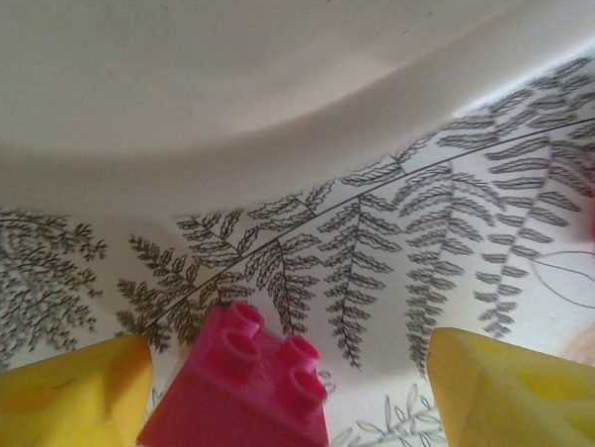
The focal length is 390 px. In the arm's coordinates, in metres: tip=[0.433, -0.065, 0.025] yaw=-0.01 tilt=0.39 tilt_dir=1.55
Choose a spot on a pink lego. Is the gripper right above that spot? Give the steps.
Pink lego: pixel (240, 382)
Spot straight below the gripper: (289, 351)
Error right in the picture ≈ -0.010 m
Error up in the picture ≈ 0.003 m
Picture right, in the arm's axes = (cos(yaw), sin(yaw)) = (cos(-0.01), sin(-0.01)) = (1.000, -0.010)
Picture up, in the arm's axes = (-sin(yaw), cos(yaw)) = (0.010, 1.000)
Move = error right · picture right + error up · picture up = -0.010 · (1.000, -0.010) + 0.003 · (0.010, 1.000) = (-0.010, 0.003) m
Target = tip + move = (0.433, -0.065) + (-0.010, 0.003) = (0.423, -0.062) m
Length of the move = √((-0.010)² + 0.003²) = 0.010 m
Lined up (within 0.02 m)? 0.010 < 0.02, so yes
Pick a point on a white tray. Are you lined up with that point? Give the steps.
White tray: pixel (260, 91)
Spot straight below the gripper: (289, 351)
Error right in the picture ≈ -0.007 m
Error up in the picture ≈ 0.063 m
Picture right, in the arm's axes = (cos(yaw), sin(yaw)) = (cos(-0.01), sin(-0.01)) = (1.000, -0.010)
Picture up, in the arm's axes = (-sin(yaw), cos(yaw)) = (0.010, 1.000)
Move = error right · picture right + error up · picture up = -0.007 · (1.000, -0.010) + 0.063 · (0.010, 1.000) = (-0.006, 0.063) m
Target = tip + move = (0.433, -0.065) + (-0.006, 0.063) = (0.427, -0.002) m
Length of the move = √((-0.006)² + 0.063²) = 0.063 m
Lined up (within 0.02 m)? 0.063 ≥ 0.02, so no
